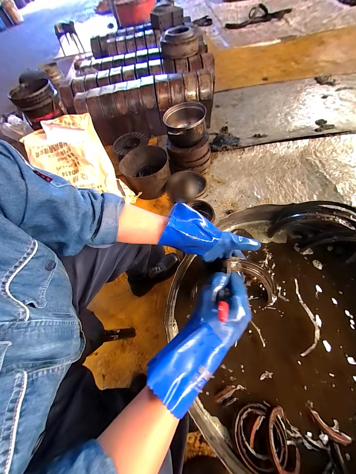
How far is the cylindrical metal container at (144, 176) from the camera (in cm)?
94.3
